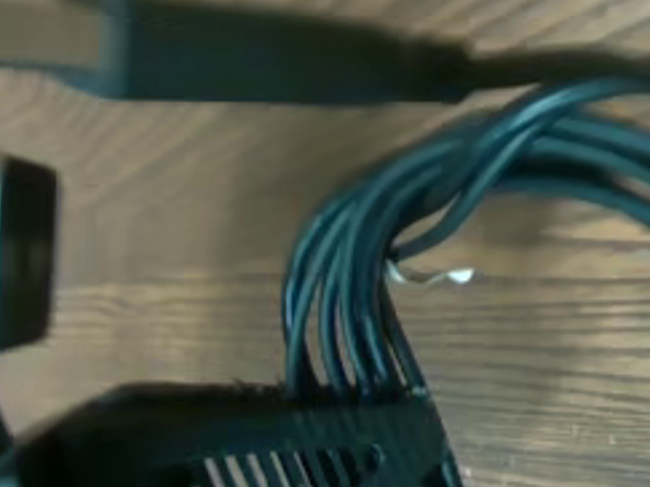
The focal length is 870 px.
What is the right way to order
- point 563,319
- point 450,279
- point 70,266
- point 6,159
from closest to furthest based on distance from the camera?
point 6,159 < point 563,319 < point 450,279 < point 70,266

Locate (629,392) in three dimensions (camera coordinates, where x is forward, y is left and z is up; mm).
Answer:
(245, -89, -43)

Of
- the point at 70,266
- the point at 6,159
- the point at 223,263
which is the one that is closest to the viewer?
the point at 6,159

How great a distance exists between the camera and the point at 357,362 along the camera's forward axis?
0.206 m

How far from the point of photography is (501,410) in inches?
11.21

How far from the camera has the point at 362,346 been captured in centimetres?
20.4

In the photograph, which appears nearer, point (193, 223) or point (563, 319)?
point (563, 319)

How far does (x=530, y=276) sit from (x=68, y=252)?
292 mm

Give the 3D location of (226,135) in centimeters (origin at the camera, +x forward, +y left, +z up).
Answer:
(34.7, 3.7, 4.2)

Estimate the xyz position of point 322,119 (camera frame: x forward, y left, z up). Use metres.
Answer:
(0.305, 0.000, 0.043)

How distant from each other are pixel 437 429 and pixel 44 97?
1.022 ft

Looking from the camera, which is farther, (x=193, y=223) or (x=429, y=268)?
(x=193, y=223)

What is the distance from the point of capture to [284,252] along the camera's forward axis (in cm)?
34.3

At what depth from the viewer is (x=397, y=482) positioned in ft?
0.658

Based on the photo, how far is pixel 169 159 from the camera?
1.249ft

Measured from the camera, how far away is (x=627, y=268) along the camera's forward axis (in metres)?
0.234

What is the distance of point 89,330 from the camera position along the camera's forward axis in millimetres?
488

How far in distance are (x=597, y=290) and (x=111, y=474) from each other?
0.139 meters

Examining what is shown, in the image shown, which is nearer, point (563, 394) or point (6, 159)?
point (6, 159)

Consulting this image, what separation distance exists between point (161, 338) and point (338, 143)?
0.173 metres

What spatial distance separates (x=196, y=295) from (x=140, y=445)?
0.706 ft

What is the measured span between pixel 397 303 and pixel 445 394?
0.036 meters

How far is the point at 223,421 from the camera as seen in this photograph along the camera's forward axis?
190 millimetres
